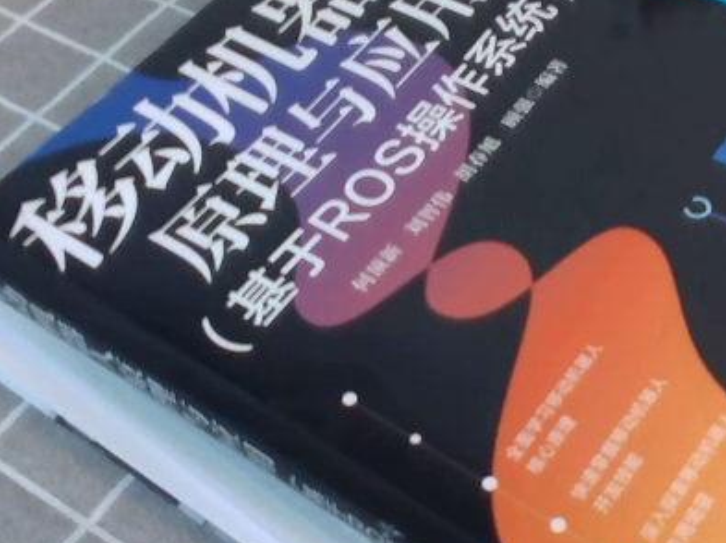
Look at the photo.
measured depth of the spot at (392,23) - 311 mm
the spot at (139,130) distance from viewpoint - 296 mm
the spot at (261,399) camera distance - 244 mm
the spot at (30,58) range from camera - 462 mm
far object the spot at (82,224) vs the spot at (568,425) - The spot at (82,224)
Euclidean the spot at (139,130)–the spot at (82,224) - 32 mm
